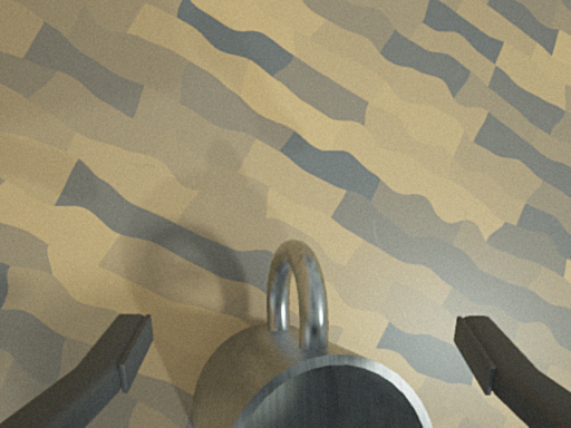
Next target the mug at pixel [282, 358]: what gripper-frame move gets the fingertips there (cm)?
It's 0.6 cm left, 1.1 cm down and 0.0 cm back.
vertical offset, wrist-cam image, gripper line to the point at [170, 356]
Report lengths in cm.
Around 4.4 cm down, I think.
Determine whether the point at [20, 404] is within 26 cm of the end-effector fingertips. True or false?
True.
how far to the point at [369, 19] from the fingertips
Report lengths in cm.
That's about 17.9 cm.
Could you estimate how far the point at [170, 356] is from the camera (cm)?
It's roughly 19.4 cm from the lens.
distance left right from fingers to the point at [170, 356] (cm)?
About 5.6 cm left, I think.
